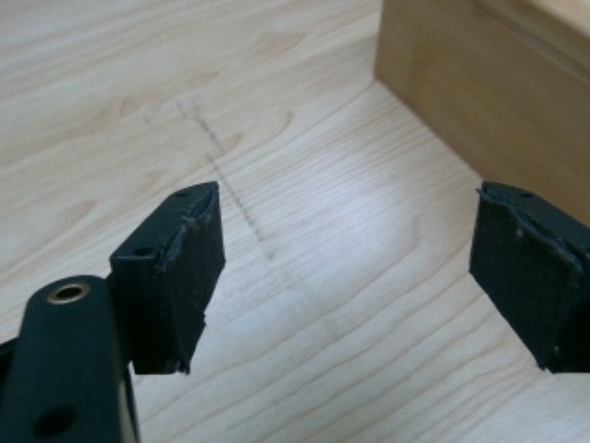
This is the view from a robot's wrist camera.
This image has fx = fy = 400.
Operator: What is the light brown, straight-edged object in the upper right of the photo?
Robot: It appears to be part of a wooden box or a similar box-shaped wooden item.
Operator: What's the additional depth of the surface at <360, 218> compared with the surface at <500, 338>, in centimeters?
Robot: 3.5
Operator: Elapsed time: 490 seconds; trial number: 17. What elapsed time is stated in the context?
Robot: 490 seconds
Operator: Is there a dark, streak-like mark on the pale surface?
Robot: Yes, a dark, broken streak is visible on the pale surface.
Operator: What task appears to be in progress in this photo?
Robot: Positioning an open, empty gripper
